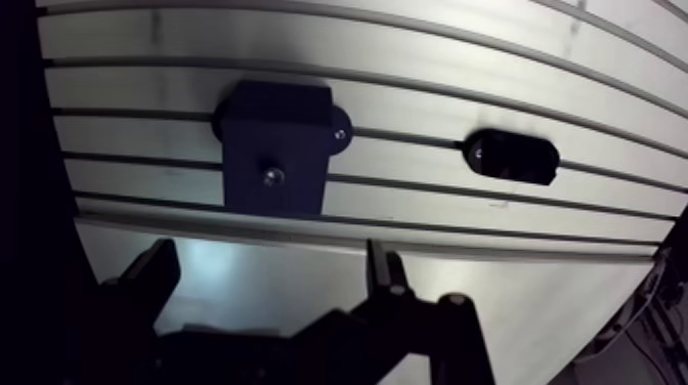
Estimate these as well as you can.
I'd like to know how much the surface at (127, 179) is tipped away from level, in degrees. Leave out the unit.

0

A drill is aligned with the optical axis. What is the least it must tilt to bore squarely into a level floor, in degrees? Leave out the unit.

37

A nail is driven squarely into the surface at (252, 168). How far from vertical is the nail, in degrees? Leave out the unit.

1

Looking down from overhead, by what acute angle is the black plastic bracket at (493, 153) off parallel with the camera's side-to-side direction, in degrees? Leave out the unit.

4

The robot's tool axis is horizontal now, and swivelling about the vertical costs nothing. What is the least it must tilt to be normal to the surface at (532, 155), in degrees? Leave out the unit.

22

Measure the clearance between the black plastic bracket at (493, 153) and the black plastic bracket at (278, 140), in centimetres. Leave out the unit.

10.3

